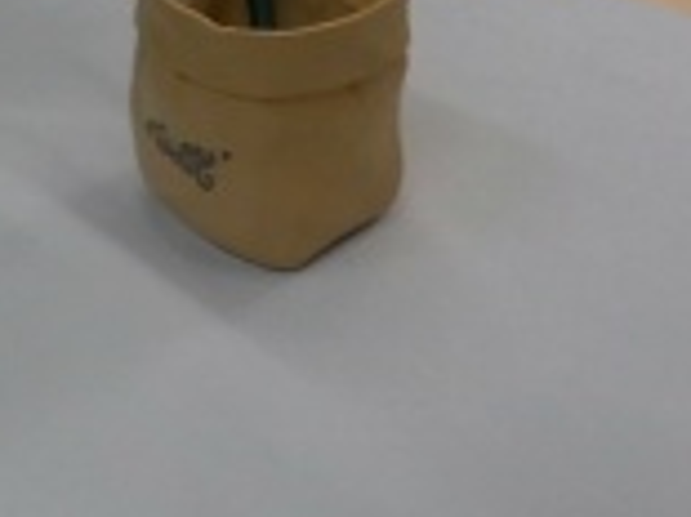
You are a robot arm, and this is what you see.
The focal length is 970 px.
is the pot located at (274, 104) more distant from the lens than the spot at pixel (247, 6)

no

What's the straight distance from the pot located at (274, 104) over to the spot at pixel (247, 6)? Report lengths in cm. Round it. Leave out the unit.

5

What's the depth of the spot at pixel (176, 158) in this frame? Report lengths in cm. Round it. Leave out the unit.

28

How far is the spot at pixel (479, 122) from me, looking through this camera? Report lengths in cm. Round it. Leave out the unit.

35

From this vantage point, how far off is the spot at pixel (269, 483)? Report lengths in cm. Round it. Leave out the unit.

22

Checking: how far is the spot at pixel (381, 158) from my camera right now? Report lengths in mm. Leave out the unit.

279

